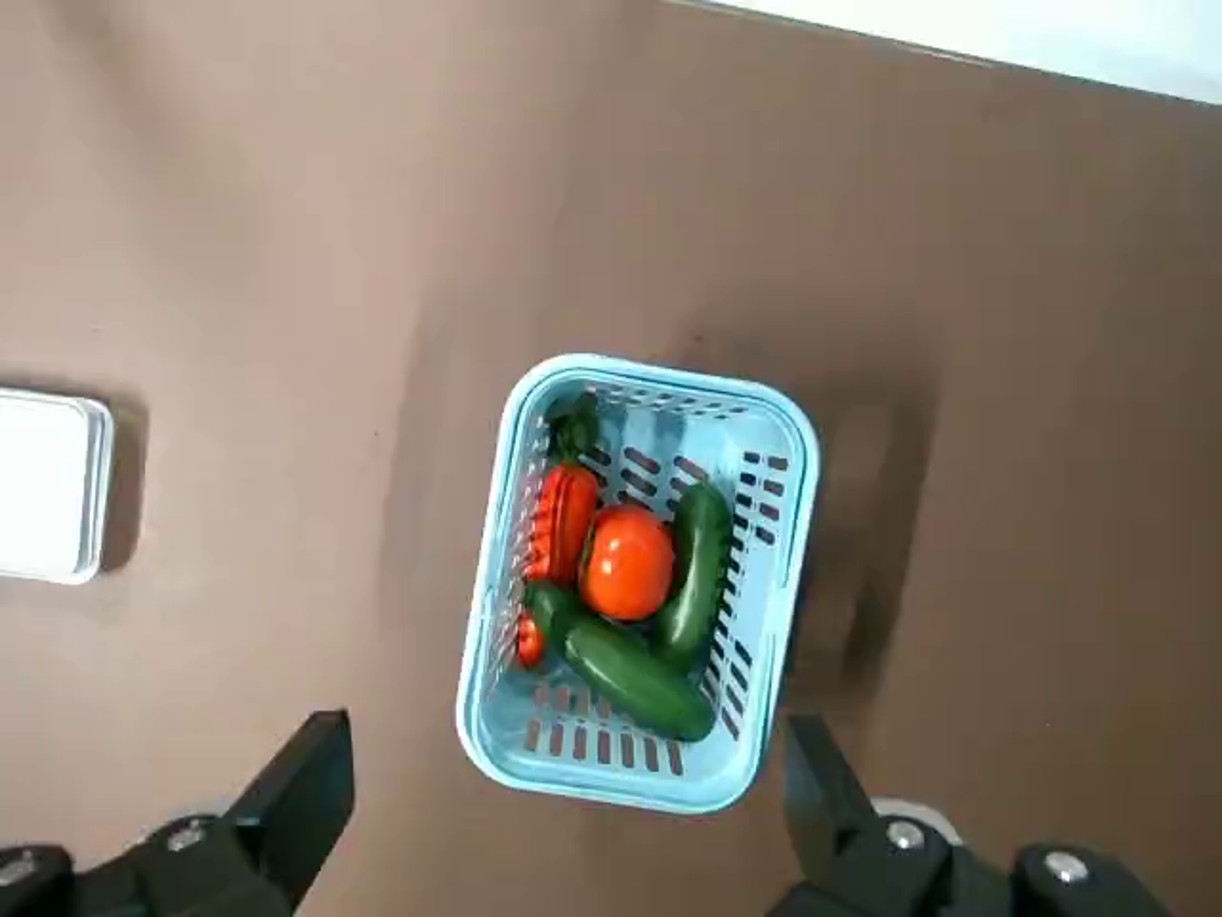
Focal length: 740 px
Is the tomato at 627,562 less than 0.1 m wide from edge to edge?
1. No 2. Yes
2
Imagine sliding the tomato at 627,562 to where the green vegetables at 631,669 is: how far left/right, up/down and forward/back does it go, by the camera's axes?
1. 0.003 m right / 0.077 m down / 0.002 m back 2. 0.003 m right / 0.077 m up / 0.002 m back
1
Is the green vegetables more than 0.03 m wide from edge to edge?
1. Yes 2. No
1
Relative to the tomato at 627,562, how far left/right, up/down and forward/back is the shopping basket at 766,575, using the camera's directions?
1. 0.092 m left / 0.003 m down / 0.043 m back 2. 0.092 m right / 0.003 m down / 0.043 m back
2
